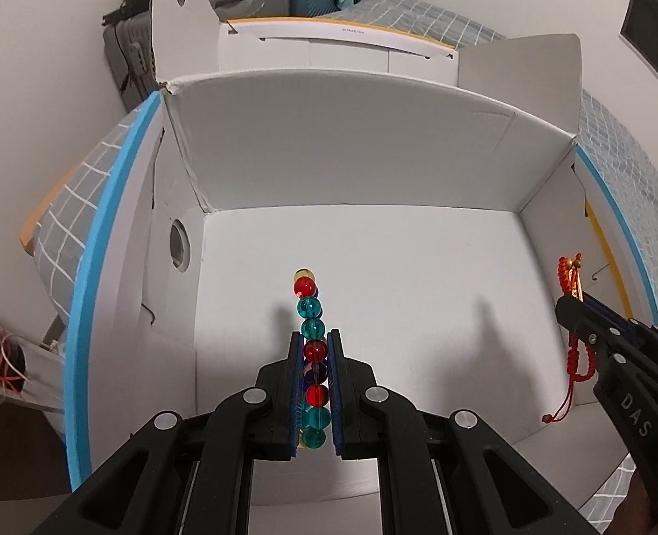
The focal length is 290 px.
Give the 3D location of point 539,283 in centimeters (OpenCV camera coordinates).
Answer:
(21.3, 1.4, 23.3)

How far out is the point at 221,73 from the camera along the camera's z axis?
0.123 metres

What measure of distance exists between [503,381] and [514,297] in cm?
7.8

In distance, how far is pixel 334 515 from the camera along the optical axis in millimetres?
132

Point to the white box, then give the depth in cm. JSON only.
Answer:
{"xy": [362, 256], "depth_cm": 22.0}

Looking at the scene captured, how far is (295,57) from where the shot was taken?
0.967 ft

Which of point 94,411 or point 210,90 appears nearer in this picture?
point 94,411

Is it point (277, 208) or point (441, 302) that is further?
point (277, 208)

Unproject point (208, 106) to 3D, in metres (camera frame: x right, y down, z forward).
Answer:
(-0.068, -0.094, 0.137)

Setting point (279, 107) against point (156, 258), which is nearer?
point (156, 258)

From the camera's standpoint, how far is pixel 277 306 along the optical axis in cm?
19.5

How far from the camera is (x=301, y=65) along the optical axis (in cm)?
30.2

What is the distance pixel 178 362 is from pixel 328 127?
6.65 inches

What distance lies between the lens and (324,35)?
0.284m

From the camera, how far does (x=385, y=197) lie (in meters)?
0.237

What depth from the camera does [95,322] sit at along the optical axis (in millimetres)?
68

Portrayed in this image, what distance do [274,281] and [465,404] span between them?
16.8cm

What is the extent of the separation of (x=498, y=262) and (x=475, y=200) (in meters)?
0.063
